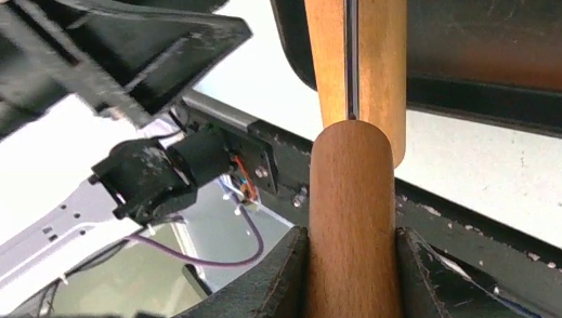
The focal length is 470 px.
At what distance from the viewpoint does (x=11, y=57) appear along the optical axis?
277 mm

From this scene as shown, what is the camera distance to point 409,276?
0.345 ft

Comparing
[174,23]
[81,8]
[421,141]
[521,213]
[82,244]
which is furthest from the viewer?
[82,244]

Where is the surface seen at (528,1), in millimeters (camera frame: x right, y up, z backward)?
(134, 86, -238)

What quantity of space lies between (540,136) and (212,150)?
392 mm

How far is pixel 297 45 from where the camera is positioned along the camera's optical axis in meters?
0.39

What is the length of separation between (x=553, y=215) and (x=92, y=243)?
17.33 inches

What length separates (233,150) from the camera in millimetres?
584

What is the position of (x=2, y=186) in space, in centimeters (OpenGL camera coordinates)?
(-41.7, -4.4, -77.9)

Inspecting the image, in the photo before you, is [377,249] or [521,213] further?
[521,213]

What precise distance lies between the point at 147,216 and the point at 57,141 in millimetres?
361

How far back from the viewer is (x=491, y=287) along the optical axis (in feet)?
1.16

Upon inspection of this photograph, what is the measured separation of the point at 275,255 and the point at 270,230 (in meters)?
0.53

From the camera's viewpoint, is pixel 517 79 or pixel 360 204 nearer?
pixel 360 204

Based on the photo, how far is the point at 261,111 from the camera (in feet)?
1.70

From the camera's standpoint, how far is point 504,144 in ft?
0.95

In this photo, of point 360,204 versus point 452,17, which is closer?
point 360,204

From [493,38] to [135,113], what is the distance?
0.696 feet

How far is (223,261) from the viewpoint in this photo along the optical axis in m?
0.86

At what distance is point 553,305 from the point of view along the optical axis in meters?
0.32

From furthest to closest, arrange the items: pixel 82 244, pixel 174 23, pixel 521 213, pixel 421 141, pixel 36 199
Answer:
1. pixel 36 199
2. pixel 82 244
3. pixel 421 141
4. pixel 521 213
5. pixel 174 23

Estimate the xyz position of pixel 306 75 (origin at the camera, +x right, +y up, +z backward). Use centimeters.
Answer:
(2.3, 6.9, -39.0)

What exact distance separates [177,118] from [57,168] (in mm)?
292
